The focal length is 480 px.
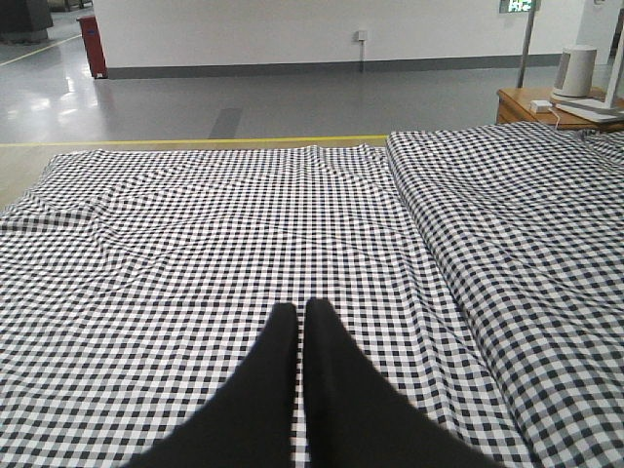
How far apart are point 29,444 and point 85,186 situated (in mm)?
801

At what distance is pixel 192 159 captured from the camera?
4.743 ft

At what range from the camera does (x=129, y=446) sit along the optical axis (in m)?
0.597

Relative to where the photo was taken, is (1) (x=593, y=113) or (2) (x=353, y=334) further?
(1) (x=593, y=113)

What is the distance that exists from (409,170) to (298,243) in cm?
37.2

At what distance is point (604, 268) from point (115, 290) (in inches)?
31.99

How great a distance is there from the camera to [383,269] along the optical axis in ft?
2.971

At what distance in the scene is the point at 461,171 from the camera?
45.43 inches

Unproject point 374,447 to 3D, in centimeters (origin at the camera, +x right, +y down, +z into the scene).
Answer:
(0.9, 3.0, 6.1)

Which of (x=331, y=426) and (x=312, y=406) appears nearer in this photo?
(x=331, y=426)

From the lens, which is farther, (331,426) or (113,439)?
(113,439)

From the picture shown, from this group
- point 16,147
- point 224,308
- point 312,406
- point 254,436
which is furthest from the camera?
point 16,147

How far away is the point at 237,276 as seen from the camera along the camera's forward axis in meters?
0.900

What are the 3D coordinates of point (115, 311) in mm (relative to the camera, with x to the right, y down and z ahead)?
(-315, 167, 823)

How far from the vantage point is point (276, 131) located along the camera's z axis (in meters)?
3.249

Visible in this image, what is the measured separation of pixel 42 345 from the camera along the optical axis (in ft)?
2.492

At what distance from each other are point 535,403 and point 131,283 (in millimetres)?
675

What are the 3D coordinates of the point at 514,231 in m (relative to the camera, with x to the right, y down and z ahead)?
(0.380, 0.033, 0.865)

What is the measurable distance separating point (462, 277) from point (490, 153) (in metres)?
0.516

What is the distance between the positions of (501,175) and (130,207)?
87.8cm

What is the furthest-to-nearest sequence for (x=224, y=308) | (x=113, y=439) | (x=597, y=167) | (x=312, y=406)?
(x=597, y=167) > (x=224, y=308) > (x=113, y=439) > (x=312, y=406)

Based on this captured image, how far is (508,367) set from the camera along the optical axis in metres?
0.626

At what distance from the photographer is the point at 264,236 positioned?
1.026 m
